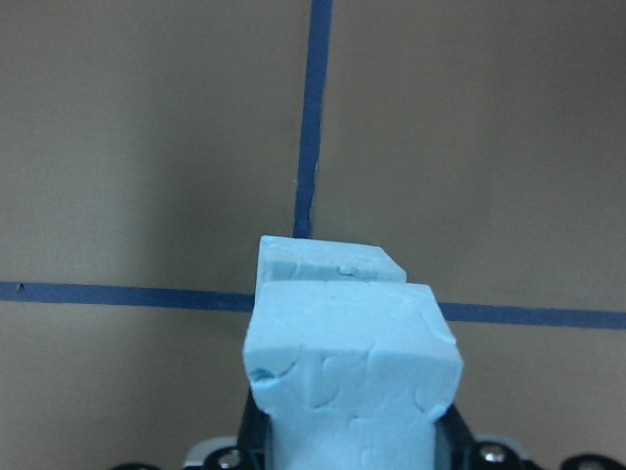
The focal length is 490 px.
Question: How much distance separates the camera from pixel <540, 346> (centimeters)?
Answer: about 25.6 cm

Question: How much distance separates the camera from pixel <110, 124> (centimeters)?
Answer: about 22.6 cm

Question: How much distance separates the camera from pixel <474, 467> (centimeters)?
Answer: about 10.8 cm

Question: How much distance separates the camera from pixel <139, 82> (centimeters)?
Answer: about 22.3 cm

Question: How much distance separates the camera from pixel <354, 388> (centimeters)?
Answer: about 13.0 cm

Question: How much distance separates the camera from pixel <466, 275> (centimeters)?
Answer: about 24.7 cm

